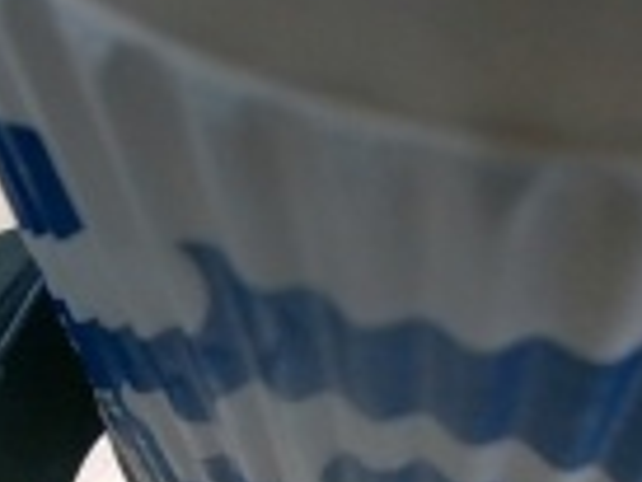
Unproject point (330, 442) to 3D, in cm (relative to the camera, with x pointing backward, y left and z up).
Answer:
(-6.3, -0.1, -1.2)

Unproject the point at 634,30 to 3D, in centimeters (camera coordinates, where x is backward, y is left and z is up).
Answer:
(-3.8, -1.2, 0.8)

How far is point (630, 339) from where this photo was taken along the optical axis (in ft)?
0.17

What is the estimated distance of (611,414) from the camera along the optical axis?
0.185ft

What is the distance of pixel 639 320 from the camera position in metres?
0.05

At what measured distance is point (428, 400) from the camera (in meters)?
0.06

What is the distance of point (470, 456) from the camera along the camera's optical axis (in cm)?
6.1

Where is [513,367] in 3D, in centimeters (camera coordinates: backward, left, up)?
(-5.3, -1.0, -0.7)

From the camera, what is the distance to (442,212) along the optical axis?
0.146 feet

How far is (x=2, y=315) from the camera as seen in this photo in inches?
3.25

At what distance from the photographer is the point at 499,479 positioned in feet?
0.21

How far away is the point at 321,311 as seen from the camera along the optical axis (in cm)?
5.2
